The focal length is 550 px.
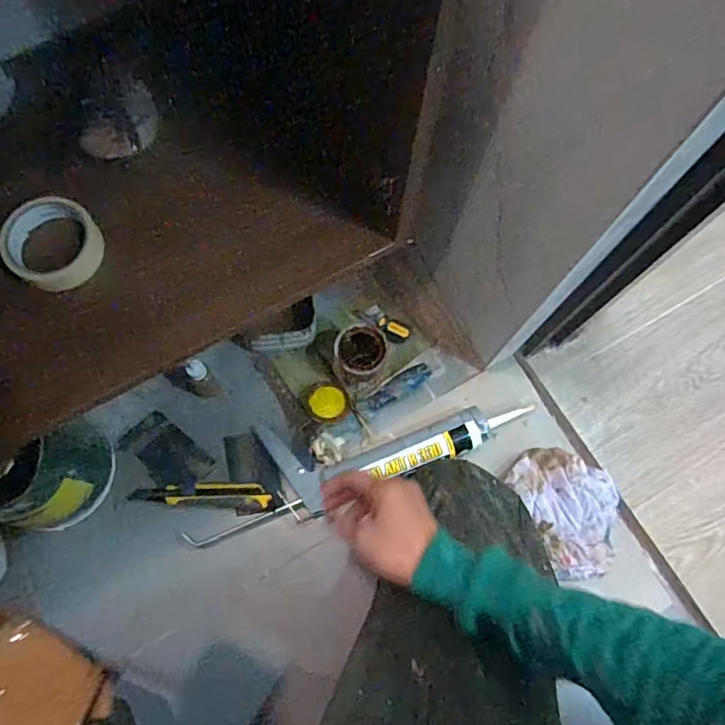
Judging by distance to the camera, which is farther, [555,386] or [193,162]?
[555,386]

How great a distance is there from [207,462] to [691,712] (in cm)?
61.6

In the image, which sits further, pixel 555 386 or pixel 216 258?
pixel 555 386

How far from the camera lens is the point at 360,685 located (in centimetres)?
49.3

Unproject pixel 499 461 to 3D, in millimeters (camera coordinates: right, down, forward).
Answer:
(196, 144, 787)

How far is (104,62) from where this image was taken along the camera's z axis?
594 mm

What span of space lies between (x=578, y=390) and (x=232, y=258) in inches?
20.52

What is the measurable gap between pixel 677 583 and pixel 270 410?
60.5 cm

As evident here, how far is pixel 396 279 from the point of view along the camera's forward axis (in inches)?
32.95

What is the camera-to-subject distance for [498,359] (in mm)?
787

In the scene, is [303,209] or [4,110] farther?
[303,209]

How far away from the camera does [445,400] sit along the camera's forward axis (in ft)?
2.635

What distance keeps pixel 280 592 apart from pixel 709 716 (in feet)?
1.614

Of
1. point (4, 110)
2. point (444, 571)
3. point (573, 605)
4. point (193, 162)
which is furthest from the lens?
point (193, 162)

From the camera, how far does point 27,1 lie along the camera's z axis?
21.46 inches

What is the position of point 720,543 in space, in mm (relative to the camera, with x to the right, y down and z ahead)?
(489, 249, 749)

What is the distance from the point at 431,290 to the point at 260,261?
25.6 cm

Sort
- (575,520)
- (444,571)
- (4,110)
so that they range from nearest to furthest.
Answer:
(444,571), (4,110), (575,520)

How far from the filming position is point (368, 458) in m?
0.739

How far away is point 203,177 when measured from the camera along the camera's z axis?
2.225 ft

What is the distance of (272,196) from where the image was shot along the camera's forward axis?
0.707 meters

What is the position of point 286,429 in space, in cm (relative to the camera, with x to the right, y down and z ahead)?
(-10.8, 9.7, 77.1)

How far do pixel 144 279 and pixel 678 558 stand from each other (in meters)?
0.796
